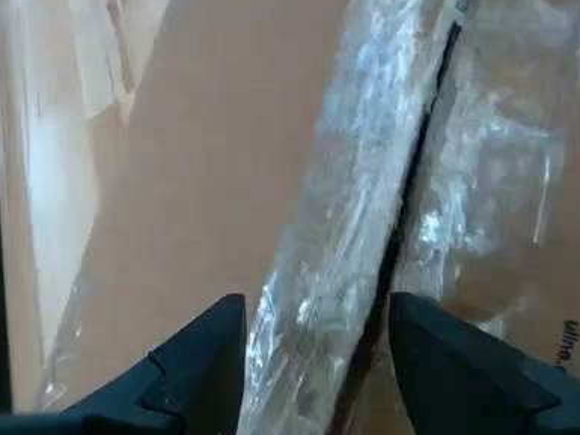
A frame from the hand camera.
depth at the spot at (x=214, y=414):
7.2 cm.
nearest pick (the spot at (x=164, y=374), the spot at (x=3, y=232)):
The spot at (x=164, y=374).
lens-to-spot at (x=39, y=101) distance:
36.7 cm.
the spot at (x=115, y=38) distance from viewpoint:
33.9 cm.
